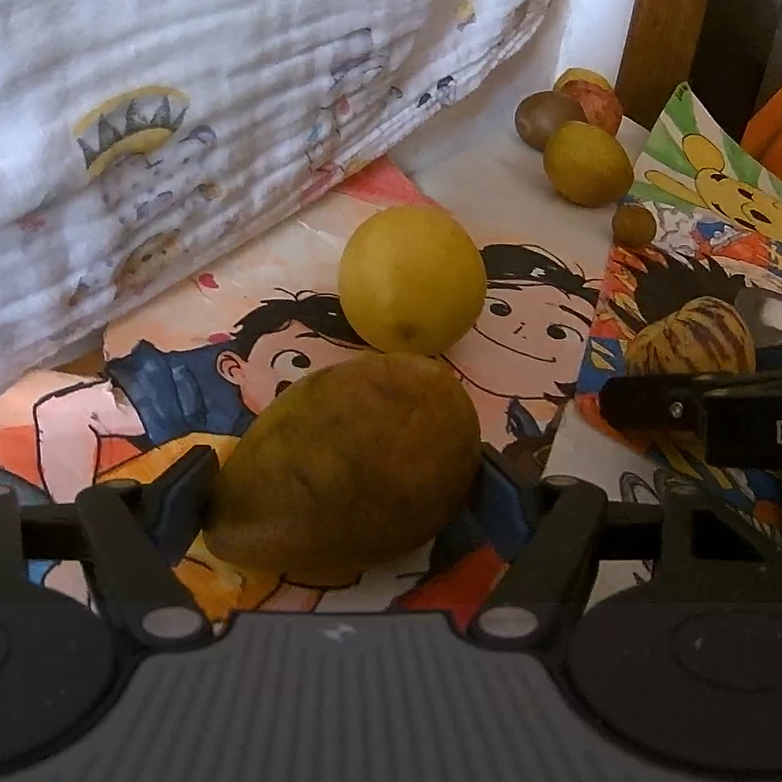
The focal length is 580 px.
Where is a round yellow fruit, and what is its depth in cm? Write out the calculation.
Pixel: (411, 280)
Edges: (337, 273), (486, 287)
Span in pixels = √((486 - 337)² + (287 - 273)²) = 150 px
True span ≈ 5.6 cm
Distance from the camera = focal length · true span / span in pixels = 580 · 5.6 / 150 = 21.7 cm
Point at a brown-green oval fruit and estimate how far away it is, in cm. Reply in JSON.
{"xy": [348, 469], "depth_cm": 11.5}
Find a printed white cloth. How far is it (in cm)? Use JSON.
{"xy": [66, 36], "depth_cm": 10.8}
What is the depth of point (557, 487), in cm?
9.8
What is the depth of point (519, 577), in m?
0.069
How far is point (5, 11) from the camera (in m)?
0.094
